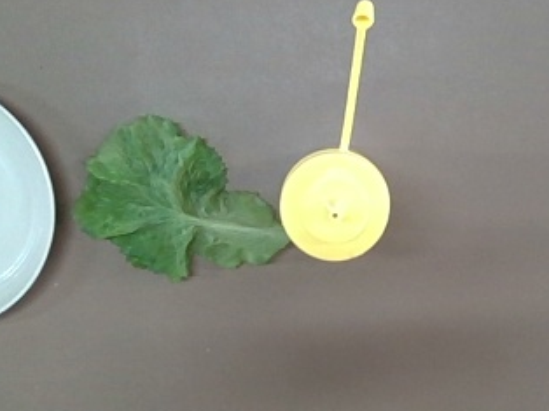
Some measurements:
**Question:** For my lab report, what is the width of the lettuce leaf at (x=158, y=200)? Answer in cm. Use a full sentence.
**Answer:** From the image, the width of the lettuce leaf at (x=158, y=200) is estimated at 15.3 cm.

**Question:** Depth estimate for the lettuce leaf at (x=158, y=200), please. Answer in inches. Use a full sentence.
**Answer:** Looking through the camera, the lettuce leaf at (x=158, y=200) is about 20.8 in away.

